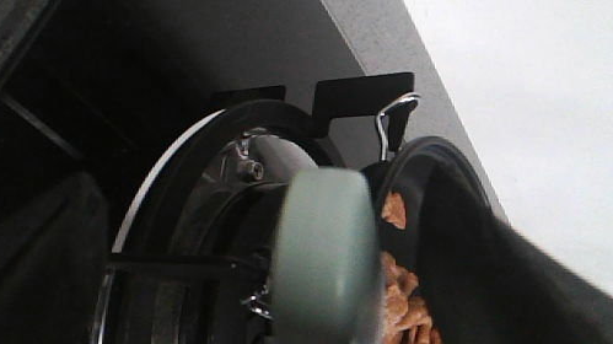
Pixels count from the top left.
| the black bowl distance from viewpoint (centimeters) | 23.8 |
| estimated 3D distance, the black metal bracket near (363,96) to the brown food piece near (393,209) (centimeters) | 6.4 |
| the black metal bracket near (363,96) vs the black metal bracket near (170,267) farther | black metal bracket near (363,96) |
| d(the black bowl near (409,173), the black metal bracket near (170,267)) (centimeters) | 11.0 |
